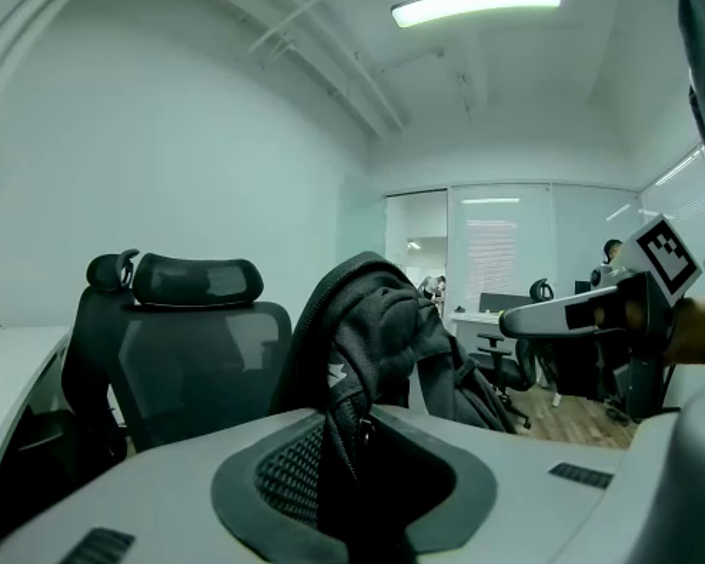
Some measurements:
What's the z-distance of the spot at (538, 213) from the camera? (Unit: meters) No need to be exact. About 2.32 meters.
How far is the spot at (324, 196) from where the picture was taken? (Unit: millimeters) 2573 millimeters or so.
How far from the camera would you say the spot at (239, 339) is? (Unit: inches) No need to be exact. Somewhere near 22 inches.
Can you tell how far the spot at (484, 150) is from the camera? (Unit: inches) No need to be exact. It's about 106 inches away.
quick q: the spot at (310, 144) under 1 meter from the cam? No.
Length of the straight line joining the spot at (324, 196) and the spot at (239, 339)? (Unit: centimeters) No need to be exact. The distance is about 234 centimeters.
